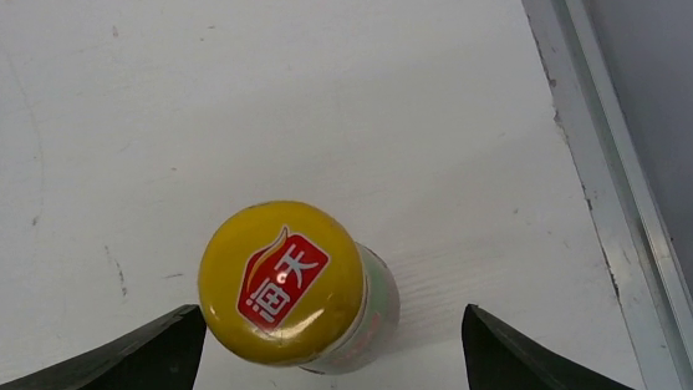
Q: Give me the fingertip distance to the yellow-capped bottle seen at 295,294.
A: about 2.4 inches
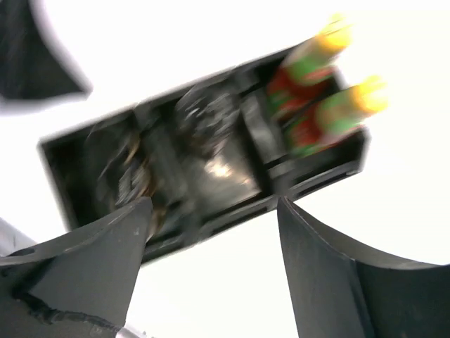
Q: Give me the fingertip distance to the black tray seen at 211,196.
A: about 9.2 inches
